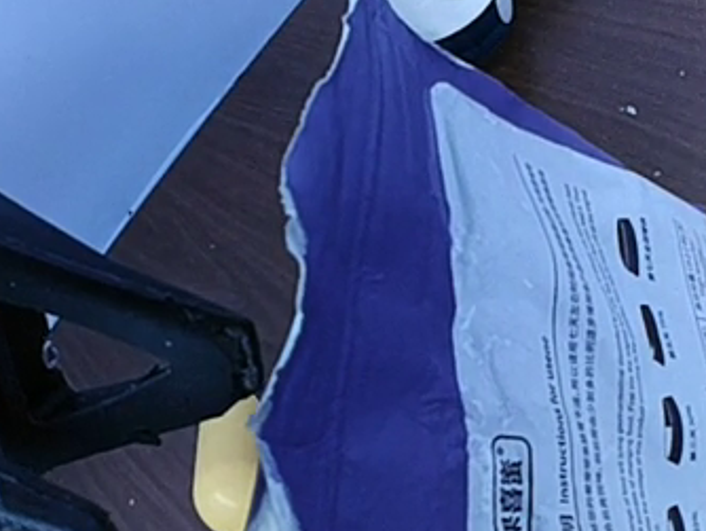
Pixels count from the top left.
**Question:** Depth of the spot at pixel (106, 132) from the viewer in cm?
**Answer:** 65.2 cm

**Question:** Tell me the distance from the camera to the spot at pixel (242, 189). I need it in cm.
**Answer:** 59.0 cm

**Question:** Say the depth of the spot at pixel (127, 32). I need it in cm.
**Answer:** 62.5 cm

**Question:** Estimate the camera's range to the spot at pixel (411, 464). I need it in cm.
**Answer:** 12.9 cm

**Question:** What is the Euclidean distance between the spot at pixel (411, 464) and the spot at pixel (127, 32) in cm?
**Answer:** 60.0 cm

